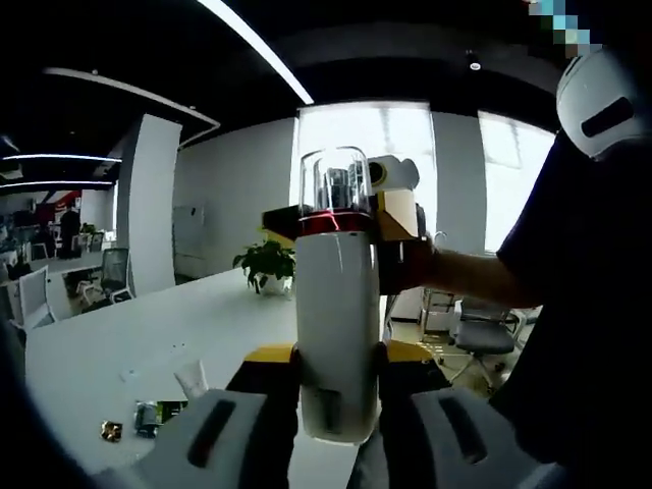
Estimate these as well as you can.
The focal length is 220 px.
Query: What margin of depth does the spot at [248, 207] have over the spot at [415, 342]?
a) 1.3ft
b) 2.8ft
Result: b
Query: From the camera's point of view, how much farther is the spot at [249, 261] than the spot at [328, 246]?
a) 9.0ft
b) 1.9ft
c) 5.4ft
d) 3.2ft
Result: d
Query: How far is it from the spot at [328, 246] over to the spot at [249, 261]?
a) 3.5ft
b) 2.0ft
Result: a
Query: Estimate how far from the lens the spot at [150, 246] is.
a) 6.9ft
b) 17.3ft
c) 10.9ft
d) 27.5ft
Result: a
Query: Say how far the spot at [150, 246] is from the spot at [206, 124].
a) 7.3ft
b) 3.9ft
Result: a
